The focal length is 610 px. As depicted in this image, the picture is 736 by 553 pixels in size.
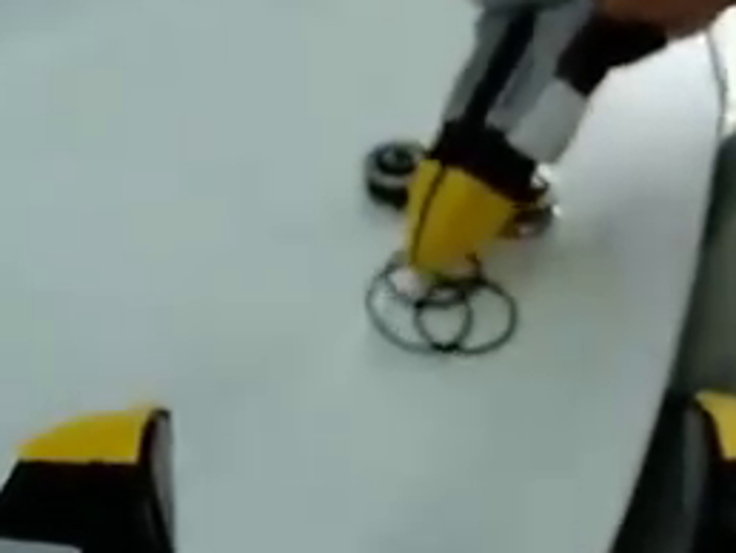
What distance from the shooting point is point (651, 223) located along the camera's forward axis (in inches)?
11.61

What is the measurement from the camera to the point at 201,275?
288 millimetres

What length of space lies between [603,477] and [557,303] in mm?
88

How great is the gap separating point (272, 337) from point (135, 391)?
64 mm

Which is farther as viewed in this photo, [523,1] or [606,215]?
[606,215]

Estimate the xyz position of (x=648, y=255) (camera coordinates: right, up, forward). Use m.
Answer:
(0.138, 0.006, 0.279)

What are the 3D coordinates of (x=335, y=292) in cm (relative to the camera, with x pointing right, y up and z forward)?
(-1.5, -0.7, 27.7)

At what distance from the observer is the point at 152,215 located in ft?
1.055

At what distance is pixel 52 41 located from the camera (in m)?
0.528

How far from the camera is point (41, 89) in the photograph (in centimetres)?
44.8

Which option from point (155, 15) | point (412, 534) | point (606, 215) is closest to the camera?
point (412, 534)

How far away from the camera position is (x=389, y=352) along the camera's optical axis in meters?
0.250

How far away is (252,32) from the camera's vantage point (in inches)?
20.02

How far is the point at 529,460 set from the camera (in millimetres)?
210

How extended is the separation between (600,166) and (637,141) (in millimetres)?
43

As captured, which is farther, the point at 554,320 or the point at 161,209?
the point at 161,209

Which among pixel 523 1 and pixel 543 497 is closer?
pixel 543 497

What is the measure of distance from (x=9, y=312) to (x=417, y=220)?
20.7cm

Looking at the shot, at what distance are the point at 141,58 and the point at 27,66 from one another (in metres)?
0.125

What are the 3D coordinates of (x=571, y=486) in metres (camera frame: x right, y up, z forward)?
(0.069, -0.078, 0.200)

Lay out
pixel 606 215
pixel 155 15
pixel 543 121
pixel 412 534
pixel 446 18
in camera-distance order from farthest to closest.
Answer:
pixel 155 15
pixel 446 18
pixel 606 215
pixel 543 121
pixel 412 534

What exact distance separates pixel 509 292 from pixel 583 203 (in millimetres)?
80

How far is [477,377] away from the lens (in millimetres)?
238
